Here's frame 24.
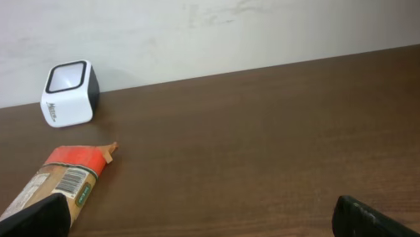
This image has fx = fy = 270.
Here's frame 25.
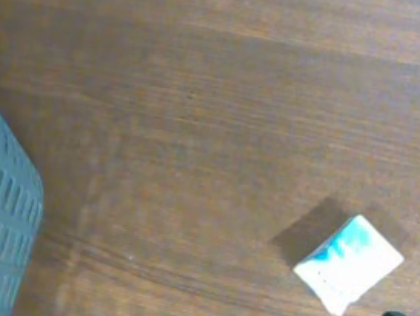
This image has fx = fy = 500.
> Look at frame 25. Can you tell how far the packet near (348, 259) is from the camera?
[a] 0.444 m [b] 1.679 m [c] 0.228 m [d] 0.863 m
a
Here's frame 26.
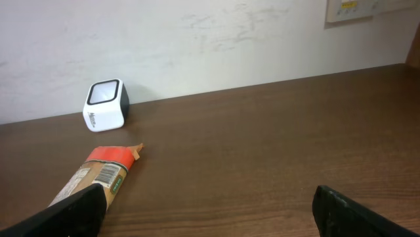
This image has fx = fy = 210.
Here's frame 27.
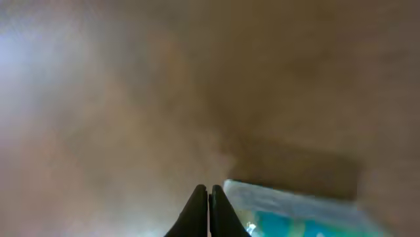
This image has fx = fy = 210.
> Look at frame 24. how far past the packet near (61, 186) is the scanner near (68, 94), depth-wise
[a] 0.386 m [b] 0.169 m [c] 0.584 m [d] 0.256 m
b
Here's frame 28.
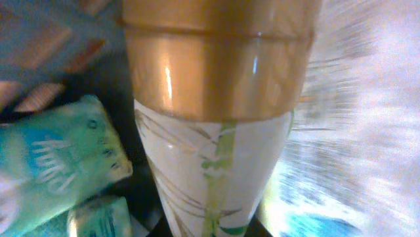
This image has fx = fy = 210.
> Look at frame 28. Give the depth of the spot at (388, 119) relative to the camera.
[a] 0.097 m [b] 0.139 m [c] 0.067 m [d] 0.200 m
a
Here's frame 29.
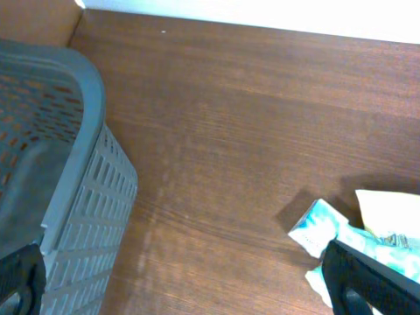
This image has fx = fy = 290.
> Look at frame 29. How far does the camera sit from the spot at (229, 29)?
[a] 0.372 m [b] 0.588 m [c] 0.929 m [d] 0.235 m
b
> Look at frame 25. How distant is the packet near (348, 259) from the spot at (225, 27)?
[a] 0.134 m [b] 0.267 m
b
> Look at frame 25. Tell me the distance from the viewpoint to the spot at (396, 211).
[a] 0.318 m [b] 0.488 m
b
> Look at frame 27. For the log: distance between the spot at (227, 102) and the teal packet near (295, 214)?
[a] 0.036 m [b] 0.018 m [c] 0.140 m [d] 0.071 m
d
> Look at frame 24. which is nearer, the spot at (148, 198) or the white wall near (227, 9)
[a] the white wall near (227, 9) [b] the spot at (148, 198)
b
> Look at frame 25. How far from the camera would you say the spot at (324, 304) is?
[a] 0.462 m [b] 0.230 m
a
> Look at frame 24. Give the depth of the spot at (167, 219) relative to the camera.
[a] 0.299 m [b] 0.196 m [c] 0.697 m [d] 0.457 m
a
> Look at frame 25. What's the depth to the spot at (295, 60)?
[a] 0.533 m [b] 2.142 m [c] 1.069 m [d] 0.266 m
a
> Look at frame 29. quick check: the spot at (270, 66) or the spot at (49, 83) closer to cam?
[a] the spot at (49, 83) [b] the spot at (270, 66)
a
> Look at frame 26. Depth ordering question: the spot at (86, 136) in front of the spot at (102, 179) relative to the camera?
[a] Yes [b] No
b
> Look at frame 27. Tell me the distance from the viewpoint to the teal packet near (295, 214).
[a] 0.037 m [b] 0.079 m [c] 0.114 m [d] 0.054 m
c
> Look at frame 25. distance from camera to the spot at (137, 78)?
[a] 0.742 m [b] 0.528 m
b
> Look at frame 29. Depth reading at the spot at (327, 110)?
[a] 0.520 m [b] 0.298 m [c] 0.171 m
a
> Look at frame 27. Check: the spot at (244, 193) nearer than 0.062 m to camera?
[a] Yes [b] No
b
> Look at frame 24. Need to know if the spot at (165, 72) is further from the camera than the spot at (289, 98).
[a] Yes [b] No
a
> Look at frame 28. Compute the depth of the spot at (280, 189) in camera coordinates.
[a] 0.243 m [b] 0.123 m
b
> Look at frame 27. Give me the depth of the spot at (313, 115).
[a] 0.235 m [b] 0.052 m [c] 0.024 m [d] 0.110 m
d
